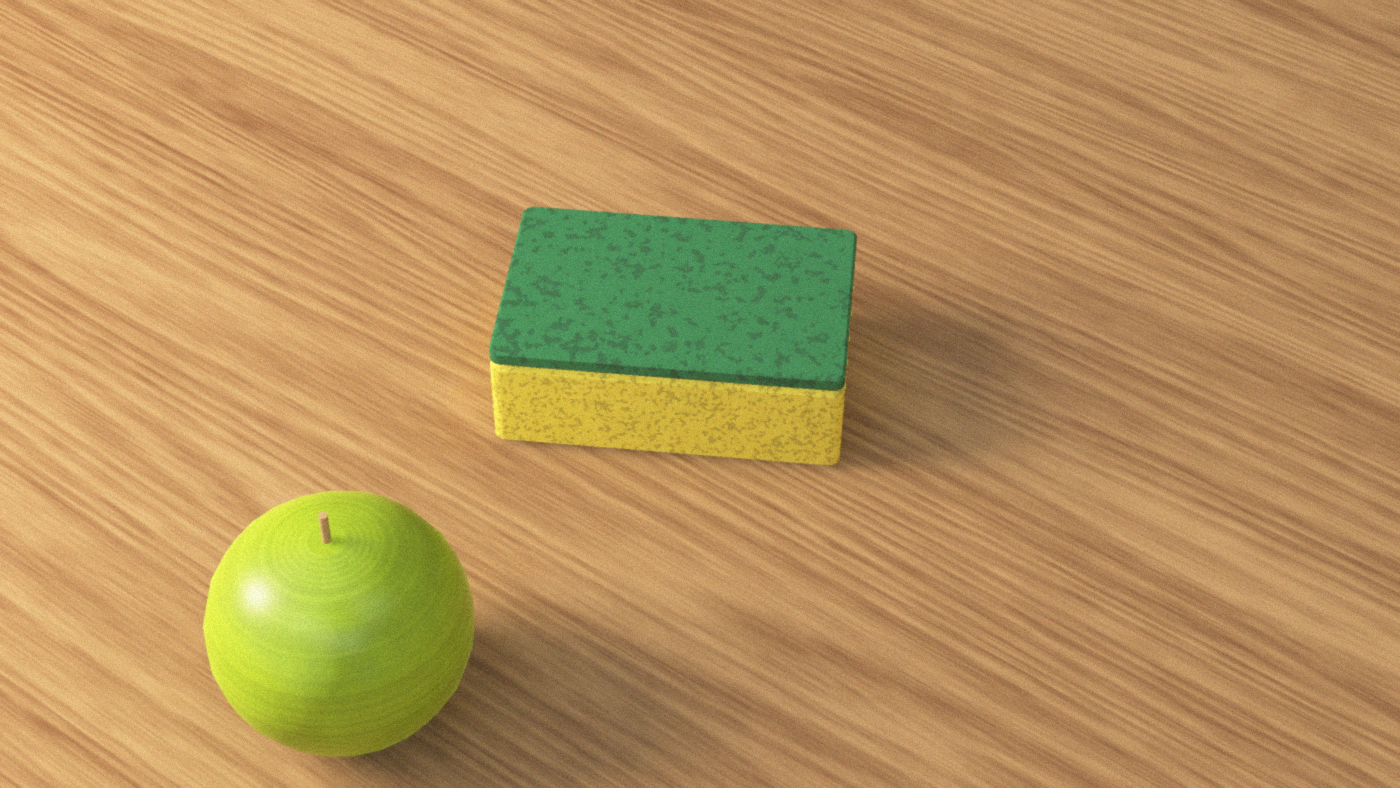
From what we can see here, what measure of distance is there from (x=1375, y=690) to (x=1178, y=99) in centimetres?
28.7

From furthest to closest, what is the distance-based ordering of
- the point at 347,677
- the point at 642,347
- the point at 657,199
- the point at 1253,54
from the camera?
the point at 1253,54 > the point at 657,199 > the point at 642,347 > the point at 347,677

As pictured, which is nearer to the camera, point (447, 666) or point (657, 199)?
point (447, 666)

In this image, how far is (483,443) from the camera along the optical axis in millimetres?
722

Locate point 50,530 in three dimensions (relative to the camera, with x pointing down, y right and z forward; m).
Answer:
(0.043, -0.204, 0.694)

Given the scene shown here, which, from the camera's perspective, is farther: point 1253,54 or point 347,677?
point 1253,54

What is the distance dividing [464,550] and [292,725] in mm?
107

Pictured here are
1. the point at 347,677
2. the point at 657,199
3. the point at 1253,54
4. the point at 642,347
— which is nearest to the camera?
the point at 347,677

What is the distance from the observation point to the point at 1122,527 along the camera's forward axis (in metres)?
0.698

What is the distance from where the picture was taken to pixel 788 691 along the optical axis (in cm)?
65.1

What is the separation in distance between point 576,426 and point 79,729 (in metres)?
0.180

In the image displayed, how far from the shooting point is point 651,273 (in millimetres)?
721

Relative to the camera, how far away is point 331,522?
1.983 feet

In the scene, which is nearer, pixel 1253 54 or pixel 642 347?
pixel 642 347

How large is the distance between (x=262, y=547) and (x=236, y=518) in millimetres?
100

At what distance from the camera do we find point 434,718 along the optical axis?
643mm

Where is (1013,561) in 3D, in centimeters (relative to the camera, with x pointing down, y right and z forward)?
(5.2, 9.7, 68.8)

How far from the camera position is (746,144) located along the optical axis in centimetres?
83.5

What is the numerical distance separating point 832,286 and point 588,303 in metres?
0.079

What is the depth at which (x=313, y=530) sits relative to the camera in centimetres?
60.2

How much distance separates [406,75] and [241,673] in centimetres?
33.5

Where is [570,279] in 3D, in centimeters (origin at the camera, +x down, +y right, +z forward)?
(-3.7, -4.2, 71.9)

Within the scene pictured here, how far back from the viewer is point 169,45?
2.878 ft
